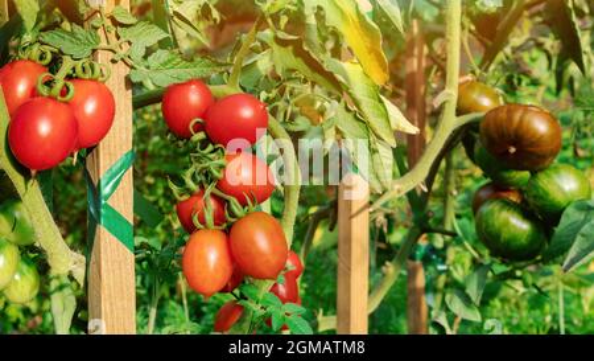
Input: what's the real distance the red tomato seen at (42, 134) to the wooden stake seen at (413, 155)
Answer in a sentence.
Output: That's roughly 72.6 cm.
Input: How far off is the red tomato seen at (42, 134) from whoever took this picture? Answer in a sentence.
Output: I'd say 98.0 cm.
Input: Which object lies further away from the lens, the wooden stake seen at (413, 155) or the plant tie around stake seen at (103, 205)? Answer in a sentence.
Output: The wooden stake, it's more distant.
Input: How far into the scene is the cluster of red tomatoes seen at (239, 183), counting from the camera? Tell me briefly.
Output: About 104.5 cm.
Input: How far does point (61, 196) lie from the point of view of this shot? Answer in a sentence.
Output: It's roughly 217.2 cm from the lens.
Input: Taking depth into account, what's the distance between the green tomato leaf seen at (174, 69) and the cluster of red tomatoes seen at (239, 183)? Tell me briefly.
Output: Roughly 10.2 cm in a straight line.
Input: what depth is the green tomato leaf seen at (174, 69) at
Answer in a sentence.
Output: I'd say 106.6 cm.
